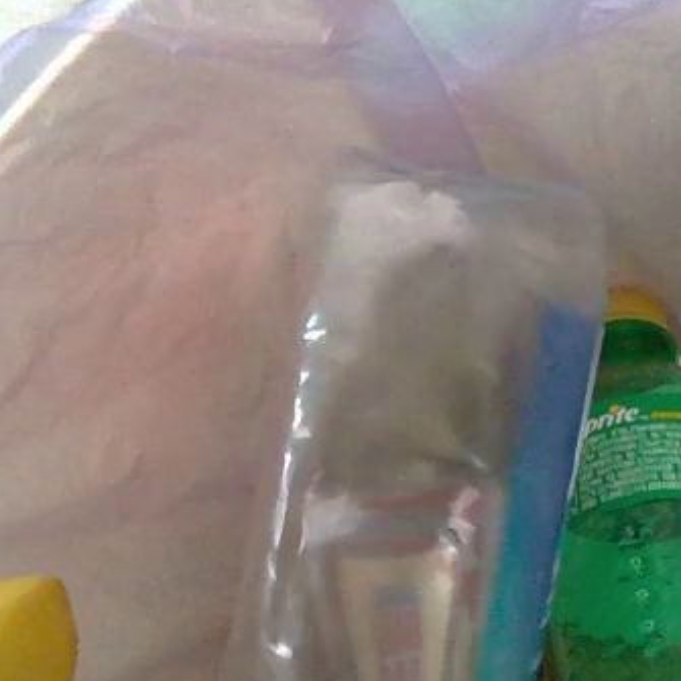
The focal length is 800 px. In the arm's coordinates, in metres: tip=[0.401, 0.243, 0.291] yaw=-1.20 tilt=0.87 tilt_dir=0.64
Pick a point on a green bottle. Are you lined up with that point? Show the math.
Green bottle: at (667, 598)
Going straight down, the gripper lands at: (544, 624)
Error right in the picture ~ 0.024 m
Error up in the picture ~ 0.005 m
Picture right, in the arm's axes = (cos(yaw), sin(yaw)) = (cos(-1.20), sin(-1.20)) = (0.362, -0.932)
Picture up, in the arm's axes = (-sin(yaw), cos(yaw)) = (0.932, 0.362)
Move = error right * picture right + error up * picture up = 0.024 * (0.362, -0.932) + 0.005 * (0.932, 0.362) = (0.013, -0.021) m
New position = tip + move = (0.401, 0.243) + (0.013, -0.021) = (0.414, 0.222) m
Distance to move = sqrt(0.013**2 + (-0.021)**2) = 0.025 m
Lined up (within 0.02 m)? 0.025 >= 0.02, so no
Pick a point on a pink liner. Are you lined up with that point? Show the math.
Pink liner: at (139, 314)
Going straight down, the gripper lands at: (544, 624)
Error right in the picture ~ -0.060 m
Error up in the picture ~ 0.051 m
Picture right, in the arm's axes = (cos(yaw), sin(yaw)) = (cos(-1.20), sin(-1.20)) = (0.362, -0.932)
Picture up, in the arm's axes = (-sin(yaw), cos(yaw)) = (0.932, 0.362)
Move = error right * picture right + error up * picture up = -0.060 * (0.362, -0.932) + 0.051 * (0.932, 0.362) = (0.026, 0.074) m
New position = tip + move = (0.401, 0.243) + (0.026, 0.074) = (0.427, 0.317) m
Distance to move = sqrt(0.026**2 + 0.074**2) = 0.078 m
Lined up (within 0.02 m)? 0.078 >= 0.02, so no
